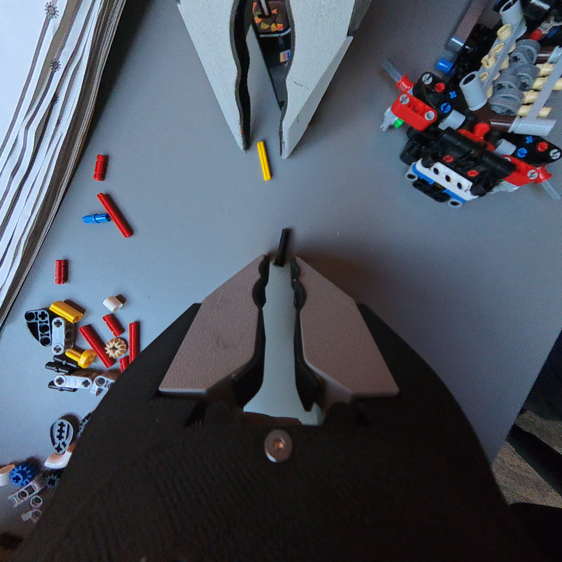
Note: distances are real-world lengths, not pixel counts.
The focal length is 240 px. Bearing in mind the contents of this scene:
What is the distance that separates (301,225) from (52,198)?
157 millimetres

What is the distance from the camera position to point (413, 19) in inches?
5.86

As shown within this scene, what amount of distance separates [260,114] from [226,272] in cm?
10.4

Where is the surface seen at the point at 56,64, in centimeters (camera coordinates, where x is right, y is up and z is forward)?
(-12.0, 11.6, 12.6)

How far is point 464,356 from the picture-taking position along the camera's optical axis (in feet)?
0.525

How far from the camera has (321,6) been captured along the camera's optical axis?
3.37 inches

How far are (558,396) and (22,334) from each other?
19.46 inches

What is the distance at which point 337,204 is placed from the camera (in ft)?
0.507

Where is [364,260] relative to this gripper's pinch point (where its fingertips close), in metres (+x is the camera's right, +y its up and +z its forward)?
(0.056, -0.001, 0.004)

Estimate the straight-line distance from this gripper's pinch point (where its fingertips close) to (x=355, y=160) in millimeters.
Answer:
80

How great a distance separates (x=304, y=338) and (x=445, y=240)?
0.444 ft

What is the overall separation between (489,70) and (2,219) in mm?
280

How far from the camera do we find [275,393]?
0.524 ft

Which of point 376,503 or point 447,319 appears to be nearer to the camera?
point 376,503

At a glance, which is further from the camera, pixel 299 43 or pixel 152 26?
pixel 152 26

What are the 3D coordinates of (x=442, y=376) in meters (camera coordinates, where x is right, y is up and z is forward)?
(0.110, -0.065, 0.161)

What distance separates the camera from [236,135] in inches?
5.43

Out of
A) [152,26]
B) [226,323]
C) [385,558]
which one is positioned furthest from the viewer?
[152,26]

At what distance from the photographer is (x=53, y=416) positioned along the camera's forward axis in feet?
0.516

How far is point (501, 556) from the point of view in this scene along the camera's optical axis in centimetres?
3.7

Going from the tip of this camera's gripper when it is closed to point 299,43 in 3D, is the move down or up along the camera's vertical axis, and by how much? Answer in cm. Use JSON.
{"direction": "up", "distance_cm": 8.1}

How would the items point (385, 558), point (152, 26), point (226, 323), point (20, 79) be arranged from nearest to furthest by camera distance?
point (385, 558), point (226, 323), point (20, 79), point (152, 26)

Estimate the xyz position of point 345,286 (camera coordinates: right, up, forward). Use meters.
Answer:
(0.043, -0.004, 0.157)

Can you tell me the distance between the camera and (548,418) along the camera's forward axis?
290mm

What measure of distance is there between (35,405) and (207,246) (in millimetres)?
155

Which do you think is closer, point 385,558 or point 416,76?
point 385,558

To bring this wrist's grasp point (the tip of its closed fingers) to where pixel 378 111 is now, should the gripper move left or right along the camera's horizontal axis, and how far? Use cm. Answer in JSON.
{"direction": "right", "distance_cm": 6.3}
